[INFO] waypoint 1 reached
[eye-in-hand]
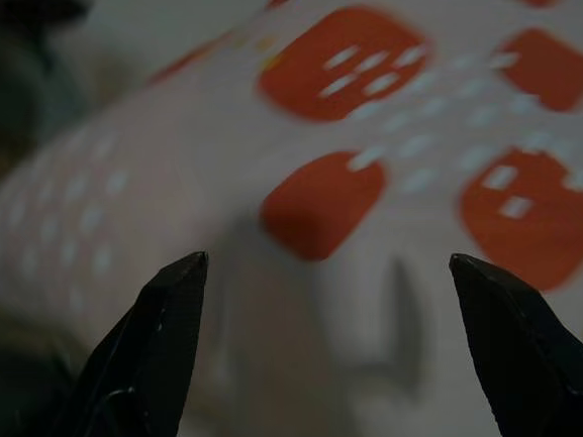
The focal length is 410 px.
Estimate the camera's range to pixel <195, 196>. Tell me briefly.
About 0.189 m.
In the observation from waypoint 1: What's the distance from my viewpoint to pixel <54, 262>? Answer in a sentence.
The camera is 0.207 m from pixel <54, 262>.
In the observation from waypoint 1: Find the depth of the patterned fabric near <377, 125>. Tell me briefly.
About 0.195 m from the camera.
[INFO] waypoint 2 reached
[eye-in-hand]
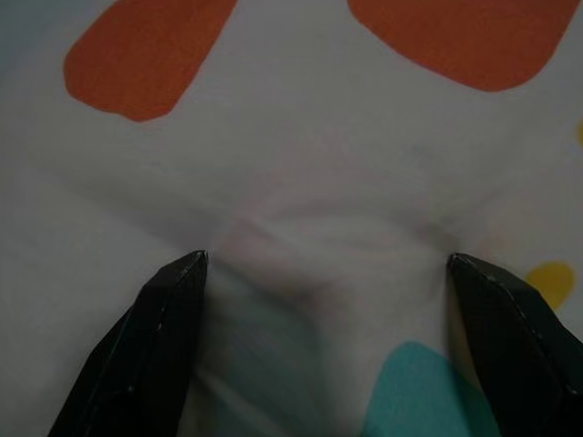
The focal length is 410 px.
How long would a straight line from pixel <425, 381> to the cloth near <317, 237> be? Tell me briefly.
~0.043 m
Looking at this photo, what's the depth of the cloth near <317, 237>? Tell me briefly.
Maybe 0.105 m.
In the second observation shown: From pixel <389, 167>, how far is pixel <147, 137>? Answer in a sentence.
It's about 0.066 m.
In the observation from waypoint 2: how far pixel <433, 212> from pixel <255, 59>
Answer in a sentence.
That's roughly 0.066 m.
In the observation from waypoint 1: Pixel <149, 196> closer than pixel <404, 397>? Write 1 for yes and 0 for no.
0
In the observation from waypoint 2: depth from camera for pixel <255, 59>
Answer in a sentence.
Pixel <255, 59> sits about 0.117 m away.
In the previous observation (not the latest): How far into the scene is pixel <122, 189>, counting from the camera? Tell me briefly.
0.200 m from the camera.
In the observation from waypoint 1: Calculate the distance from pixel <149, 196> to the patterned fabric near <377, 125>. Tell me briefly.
Best guess: 0.114 m.
